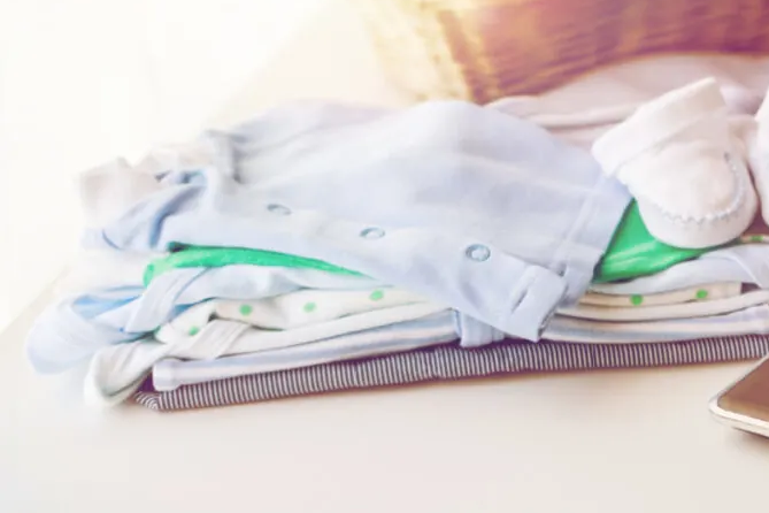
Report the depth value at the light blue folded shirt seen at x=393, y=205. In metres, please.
Around 0.734 m.
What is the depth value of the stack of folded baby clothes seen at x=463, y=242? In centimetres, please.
Around 71.0 cm.
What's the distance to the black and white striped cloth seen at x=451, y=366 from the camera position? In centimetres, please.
Around 71.2 cm.
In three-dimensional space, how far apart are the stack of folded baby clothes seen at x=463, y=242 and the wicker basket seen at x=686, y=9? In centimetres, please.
Around 22.5 cm.
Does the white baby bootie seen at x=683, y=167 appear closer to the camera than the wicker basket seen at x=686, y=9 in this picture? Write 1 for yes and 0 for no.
1
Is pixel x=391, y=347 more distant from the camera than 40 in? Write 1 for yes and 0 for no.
0
